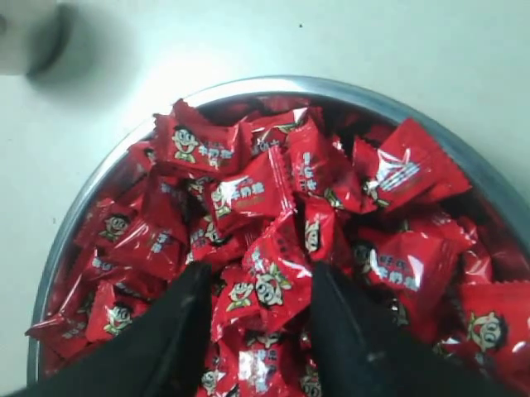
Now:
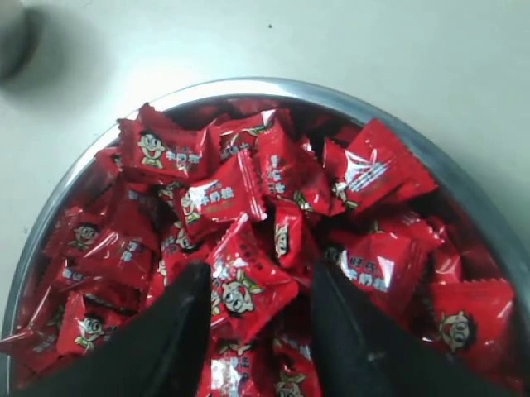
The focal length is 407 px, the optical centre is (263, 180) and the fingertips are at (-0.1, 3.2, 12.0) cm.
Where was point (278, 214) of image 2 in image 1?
[308, 211]
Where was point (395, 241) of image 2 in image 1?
[425, 241]
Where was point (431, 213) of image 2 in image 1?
[463, 214]
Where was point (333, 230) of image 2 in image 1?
[363, 228]
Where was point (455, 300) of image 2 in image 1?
[486, 301]
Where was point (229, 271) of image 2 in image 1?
[263, 264]
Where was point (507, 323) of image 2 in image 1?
out of view
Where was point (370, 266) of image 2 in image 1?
[400, 265]
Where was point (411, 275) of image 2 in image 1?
[442, 275]
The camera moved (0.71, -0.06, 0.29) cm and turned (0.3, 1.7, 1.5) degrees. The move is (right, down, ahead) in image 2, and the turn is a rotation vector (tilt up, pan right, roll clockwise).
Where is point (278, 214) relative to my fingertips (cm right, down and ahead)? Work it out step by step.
Same point in image 1: (308, 211)
Lens distortion: small
Without the rotation = (308, 211) rotated by (-0.3, -1.7, -1.5) degrees = (297, 212)
Parallax in x = 297 − 278 = 19 px
Pixels from centre = 297 − 263 = 34 px
Depth = (focal length × move right − pixels from centre × move ahead) ÷ parallax = (407 × 0.71 − 34 × 0.29) ÷ 19 = (288.97 − 9.86) ÷ 19 = 279.11 ÷ 19 = 14.7 cm
Right of the camera = (x − centre x) × depth ÷ focal length = (278 − 263) × 14.7 ÷ 407 = 0.5 cm
Down from the camera = (y − centre y) × depth ÷ focal length = (214 − 180) × 14.7 ÷ 407 = 1.2 cm
From the fingertips = (right, down, depth) − fingertips = (0.5, 1.2, 14.7) − (-0.1, 3.2, 12.0) = (0.6, -2.0, 2.7) cm
Between the fingers? no
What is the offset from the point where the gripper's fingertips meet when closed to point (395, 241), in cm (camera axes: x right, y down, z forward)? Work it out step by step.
Same point in image 1: (425, 241)
Lens distortion: small
Without the rotation = (425, 241) rotated by (-0.3, -1.7, -1.5) degrees = (413, 238)
Parallax in x = 413 − 395 = 18 px
Pixels from centre = 413 − 263 = 150 px
Depth = (focal length × move right − pixels from centre × move ahead) ÷ parallax = (407 × 0.71 − 150 × 0.29) ÷ 18 = (288.97 − 43.5) ÷ 18 = 245.47 ÷ 18 = 13.6 cm
Right of the camera = (x − centre x) × depth ÷ focal length = (395 − 263) × 13.6 ÷ 407 = 4.4 cm
Down from the camera = (y − centre y) × depth ÷ focal length = (241 − 180) × 13.6 ÷ 407 = 2.0 cm
From the fingertips = (right, down, depth) − fingertips = (4.4, 2.0, 13.6) − (-0.1, 3.2, 12.0) = (4.5, -1.2, 1.6) cm
Between the fingers? no
